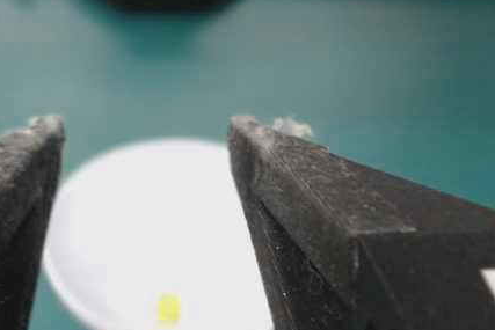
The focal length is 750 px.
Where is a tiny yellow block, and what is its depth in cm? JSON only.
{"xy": [168, 308], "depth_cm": 41.3}
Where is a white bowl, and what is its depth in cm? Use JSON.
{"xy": [147, 229], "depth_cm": 47.2}
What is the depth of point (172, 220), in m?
0.473
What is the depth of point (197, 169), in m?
0.483
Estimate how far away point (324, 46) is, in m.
0.698
